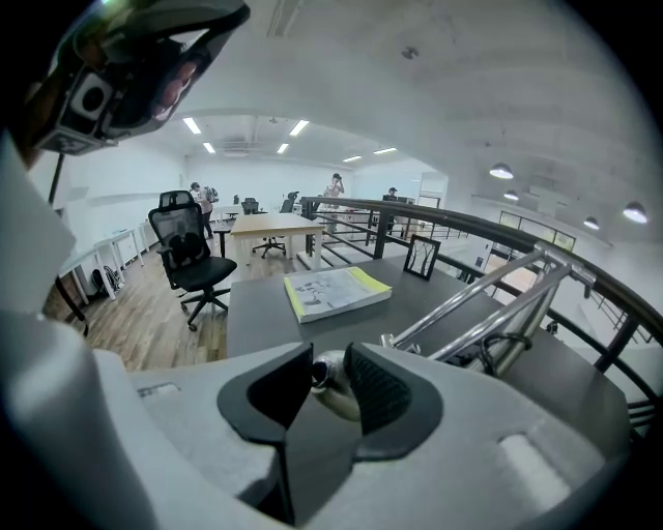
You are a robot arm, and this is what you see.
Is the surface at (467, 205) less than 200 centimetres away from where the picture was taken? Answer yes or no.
no

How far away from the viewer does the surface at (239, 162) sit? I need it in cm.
439

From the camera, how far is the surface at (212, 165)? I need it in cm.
404

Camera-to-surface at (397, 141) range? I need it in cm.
230

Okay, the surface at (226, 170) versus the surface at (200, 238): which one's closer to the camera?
surface at (200, 238)

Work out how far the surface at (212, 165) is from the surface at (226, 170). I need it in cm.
53

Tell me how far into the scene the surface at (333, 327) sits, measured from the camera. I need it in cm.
31

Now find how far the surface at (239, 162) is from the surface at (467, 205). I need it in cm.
842

